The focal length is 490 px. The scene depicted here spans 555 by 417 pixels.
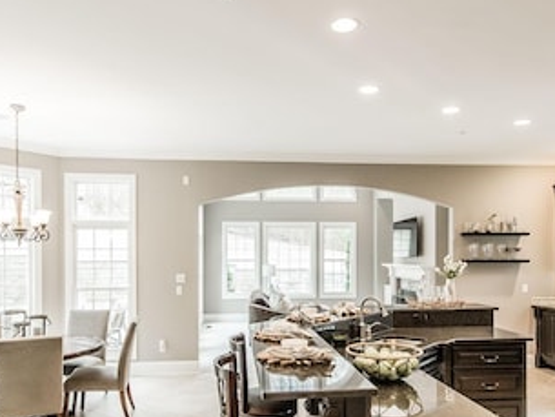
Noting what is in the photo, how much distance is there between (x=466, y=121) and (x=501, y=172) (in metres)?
2.24

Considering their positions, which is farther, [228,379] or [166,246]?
[166,246]

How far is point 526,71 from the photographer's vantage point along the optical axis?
3730mm

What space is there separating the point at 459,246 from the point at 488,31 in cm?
423

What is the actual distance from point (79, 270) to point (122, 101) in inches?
110

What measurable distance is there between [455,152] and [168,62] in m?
4.26

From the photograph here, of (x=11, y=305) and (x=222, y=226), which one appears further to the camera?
(x=222, y=226)

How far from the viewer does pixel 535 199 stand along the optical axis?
6.88 meters

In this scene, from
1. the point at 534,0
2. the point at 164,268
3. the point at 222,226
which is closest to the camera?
the point at 534,0

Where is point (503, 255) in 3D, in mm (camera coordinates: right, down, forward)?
(3119, 687, 6774)

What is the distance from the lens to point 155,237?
6408mm

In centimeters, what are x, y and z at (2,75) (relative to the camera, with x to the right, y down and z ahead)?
(-206, -97, 383)

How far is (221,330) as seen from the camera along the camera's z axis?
34.0 feet

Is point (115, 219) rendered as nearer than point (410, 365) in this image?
No

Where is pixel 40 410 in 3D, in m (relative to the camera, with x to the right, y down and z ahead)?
(-1.85, 1.59, 3.71)

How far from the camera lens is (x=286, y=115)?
4850 millimetres

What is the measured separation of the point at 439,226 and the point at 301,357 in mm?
6087

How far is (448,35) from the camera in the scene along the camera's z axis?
3.13 meters

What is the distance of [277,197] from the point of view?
11.6 metres

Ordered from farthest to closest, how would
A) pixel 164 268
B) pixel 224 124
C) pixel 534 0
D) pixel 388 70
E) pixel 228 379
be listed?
1. pixel 164 268
2. pixel 224 124
3. pixel 388 70
4. pixel 534 0
5. pixel 228 379

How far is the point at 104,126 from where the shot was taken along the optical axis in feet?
17.3

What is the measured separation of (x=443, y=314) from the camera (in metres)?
4.62

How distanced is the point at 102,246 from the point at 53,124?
1794mm
